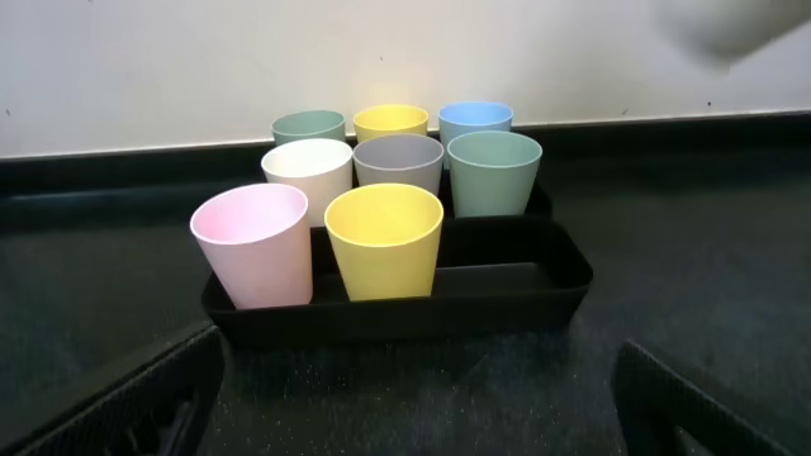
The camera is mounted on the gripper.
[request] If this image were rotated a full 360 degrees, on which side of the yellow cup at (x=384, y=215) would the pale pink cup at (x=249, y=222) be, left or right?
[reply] left
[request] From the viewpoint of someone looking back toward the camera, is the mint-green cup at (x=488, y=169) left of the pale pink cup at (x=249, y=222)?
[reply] yes
